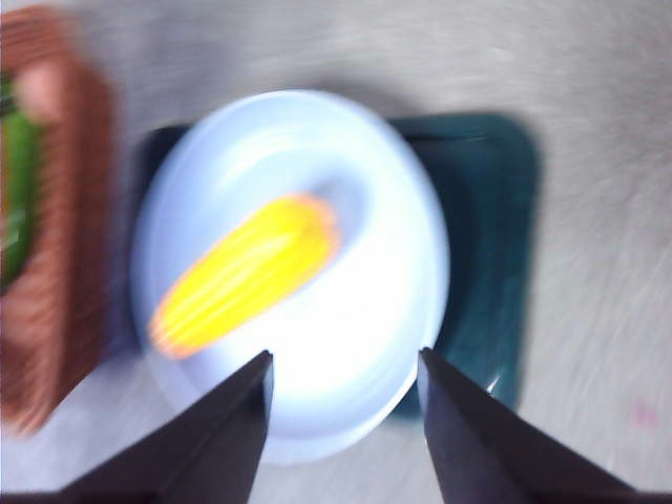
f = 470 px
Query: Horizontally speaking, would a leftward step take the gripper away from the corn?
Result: no
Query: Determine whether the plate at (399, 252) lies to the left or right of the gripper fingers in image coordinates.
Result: right
